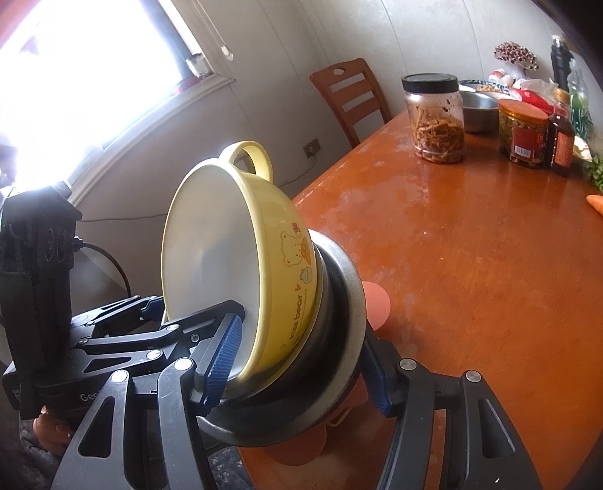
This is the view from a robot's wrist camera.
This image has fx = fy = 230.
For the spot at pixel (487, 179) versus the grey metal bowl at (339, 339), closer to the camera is the grey metal bowl at (339, 339).
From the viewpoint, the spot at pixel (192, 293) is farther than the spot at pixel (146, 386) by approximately 8.6 cm.
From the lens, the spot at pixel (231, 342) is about 10.1 cm away.
